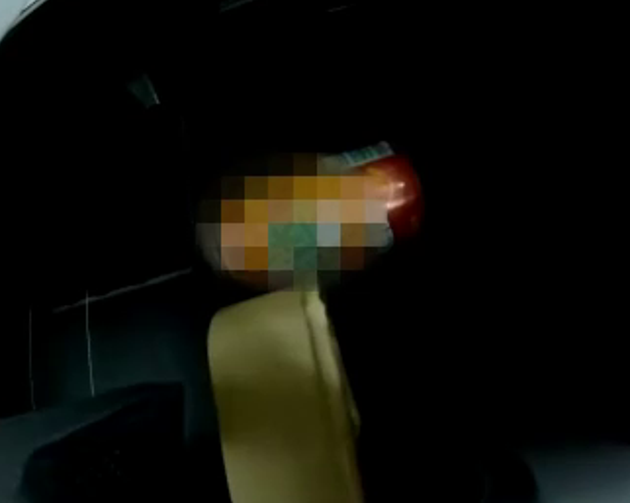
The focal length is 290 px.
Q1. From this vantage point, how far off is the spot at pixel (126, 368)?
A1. About 0.308 m.

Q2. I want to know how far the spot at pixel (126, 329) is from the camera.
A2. About 0.324 m.

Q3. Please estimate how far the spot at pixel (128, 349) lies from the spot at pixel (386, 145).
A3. About 0.365 m.

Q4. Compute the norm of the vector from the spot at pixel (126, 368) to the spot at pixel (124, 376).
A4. About 0.010 m.

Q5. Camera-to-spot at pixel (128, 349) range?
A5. About 0.316 m.

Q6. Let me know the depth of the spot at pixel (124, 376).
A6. About 0.305 m.

